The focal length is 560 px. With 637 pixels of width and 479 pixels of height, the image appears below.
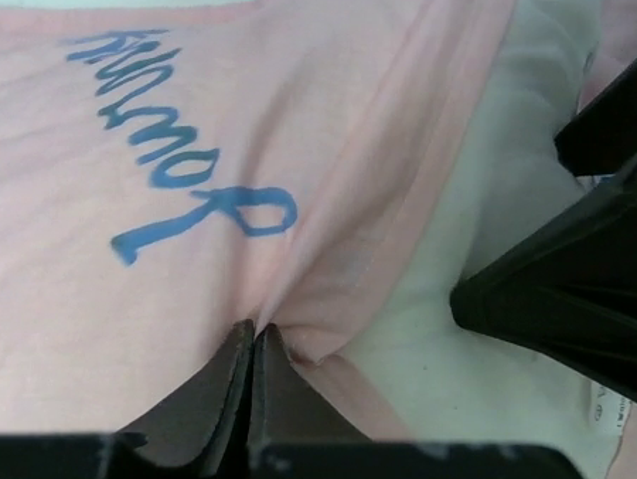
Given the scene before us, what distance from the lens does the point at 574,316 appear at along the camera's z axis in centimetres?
14.2

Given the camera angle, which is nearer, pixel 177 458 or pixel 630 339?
pixel 177 458

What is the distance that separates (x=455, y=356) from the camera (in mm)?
168

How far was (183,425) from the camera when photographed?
78 millimetres

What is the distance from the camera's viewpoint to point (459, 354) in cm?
16.9

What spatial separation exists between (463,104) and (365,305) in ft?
0.240

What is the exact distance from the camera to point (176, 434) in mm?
74

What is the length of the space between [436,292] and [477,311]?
0.015 m

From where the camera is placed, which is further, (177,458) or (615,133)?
(615,133)

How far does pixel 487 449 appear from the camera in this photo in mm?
33

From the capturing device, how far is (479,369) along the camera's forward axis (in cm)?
16.9

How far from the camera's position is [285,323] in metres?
0.152

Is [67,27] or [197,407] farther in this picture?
[67,27]

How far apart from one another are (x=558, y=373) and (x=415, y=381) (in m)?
0.049

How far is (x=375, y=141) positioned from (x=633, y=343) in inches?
3.41

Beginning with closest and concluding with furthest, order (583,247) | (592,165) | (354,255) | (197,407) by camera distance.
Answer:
1. (197,407)
2. (583,247)
3. (354,255)
4. (592,165)

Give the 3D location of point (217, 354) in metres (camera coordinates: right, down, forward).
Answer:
(-0.021, 0.024, 0.114)

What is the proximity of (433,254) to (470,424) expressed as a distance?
51 mm

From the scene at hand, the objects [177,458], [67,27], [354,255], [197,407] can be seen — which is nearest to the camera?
[177,458]

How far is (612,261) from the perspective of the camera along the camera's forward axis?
12.8 centimetres

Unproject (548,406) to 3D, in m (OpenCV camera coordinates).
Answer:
(0.070, 0.051, 0.173)

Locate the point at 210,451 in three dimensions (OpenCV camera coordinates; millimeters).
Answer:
(-13, 26, 67)
